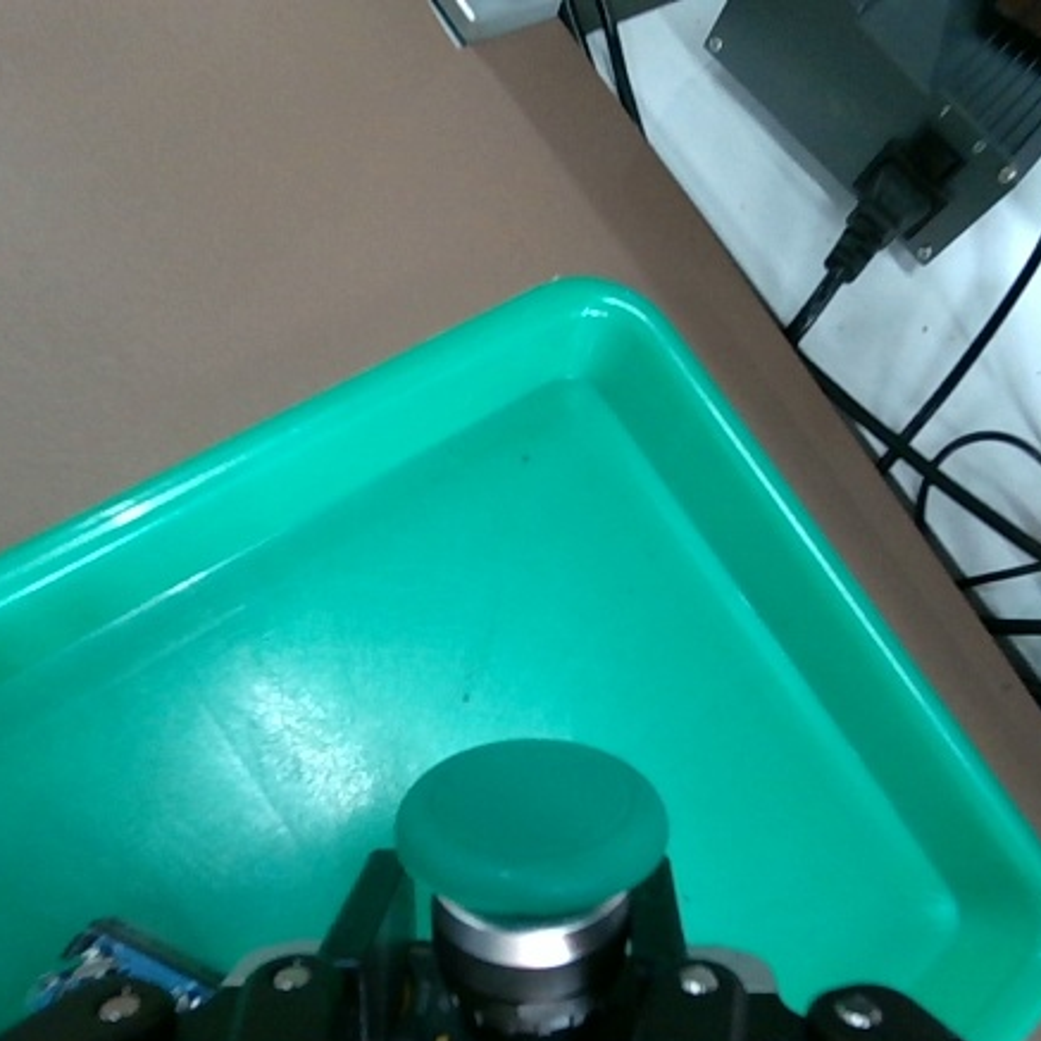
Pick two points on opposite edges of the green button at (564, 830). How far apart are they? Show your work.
Physical span ≈ 3.7 cm
Opposite edges: (396, 830), (665, 830)
Apparent span = 665 - 396 = 269 px
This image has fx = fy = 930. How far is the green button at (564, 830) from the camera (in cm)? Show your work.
Distance = focal length * physical span / apparent span = 930 * 3.7 / 269 = 12.8 cm
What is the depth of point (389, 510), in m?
0.263
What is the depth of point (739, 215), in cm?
33.7
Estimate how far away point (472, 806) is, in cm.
13.1
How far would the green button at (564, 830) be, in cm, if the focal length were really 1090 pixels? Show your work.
Distance = focal length * physical span / apparent span = 1090 * 3.7 / 269 = 15.0 cm
